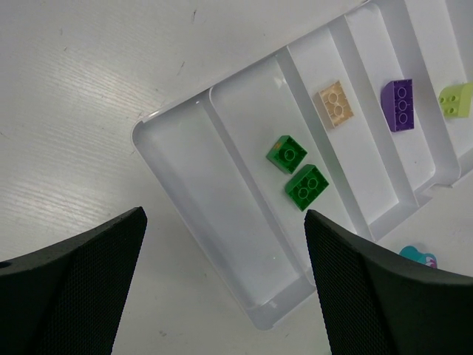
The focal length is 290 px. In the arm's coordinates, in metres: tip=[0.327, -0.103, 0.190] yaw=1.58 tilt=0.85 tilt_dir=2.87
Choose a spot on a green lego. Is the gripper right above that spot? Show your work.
Green lego: pixel (307, 184)
Going straight down, the gripper lands at: (182, 182)
Gap right in the picture ≈ 0.143 m
Gap up in the picture ≈ -0.002 m
Picture right, in the arm's axes = (cos(yaw), sin(yaw)) = (cos(1.58), sin(1.58)) = (-0.009, 1.000)
Picture up, in the arm's axes = (-sin(yaw), cos(yaw)) = (-1.000, -0.009)
Move = gap right × picture right + gap up × picture up = 0.143 × (-0.009, 1.000) + (-0.002) × (-1.000, -0.009) = (0.001, 0.143) m
Target = tip + move = (0.327, -0.103) + (0.001, 0.143) = (0.328, 0.040) m
Distance to move = √(0.001² + 0.143²) = 0.143 m
Lined up (within 0.02 m)? 0.143 ≥ 0.02, so no
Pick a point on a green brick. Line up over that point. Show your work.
Green brick: pixel (455, 97)
Going straight down, the gripper lands at: (182, 182)
Gap right in the picture ≈ 0.362 m
Gap up in the picture ≈ 0.113 m
Picture right, in the arm's axes = (cos(yaw), sin(yaw)) = (cos(1.58), sin(1.58)) = (-0.009, 1.000)
Picture up, in the arm's axes = (-sin(yaw), cos(yaw)) = (-1.000, -0.009)
Move = gap right × picture right + gap up × picture up = 0.362 × (-0.009, 1.000) + 0.113 × (-1.000, -0.009) = (-0.116, 0.361) m
Target = tip + move = (0.327, -0.103) + (-0.116, 0.361) = (0.211, 0.258) m
Distance to move = √((-0.116)² + 0.361²) = 0.379 m
Lined up before moving (within 0.02 m)? 0.379 ≥ 0.02, so no
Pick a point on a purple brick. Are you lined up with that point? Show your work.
Purple brick: pixel (396, 94)
Going straight down, the gripper lands at: (182, 182)
Gap right in the picture ≈ 0.265 m
Gap up in the picture ≈ 0.112 m
Picture right, in the arm's axes = (cos(yaw), sin(yaw)) = (cos(1.58), sin(1.58)) = (-0.009, 1.000)
Picture up, in the arm's axes = (-sin(yaw), cos(yaw)) = (-1.000, -0.009)
Move = gap right × picture right + gap up × picture up = 0.265 × (-0.009, 1.000) + 0.112 × (-1.000, -0.009) = (-0.114, 0.264) m
Target = tip + move = (0.327, -0.103) + (-0.114, 0.264) = (0.213, 0.161) m
Distance to move = √((-0.114)² + 0.264²) = 0.288 m
Lined up (within 0.02 m)? 0.288 ≥ 0.02, so no
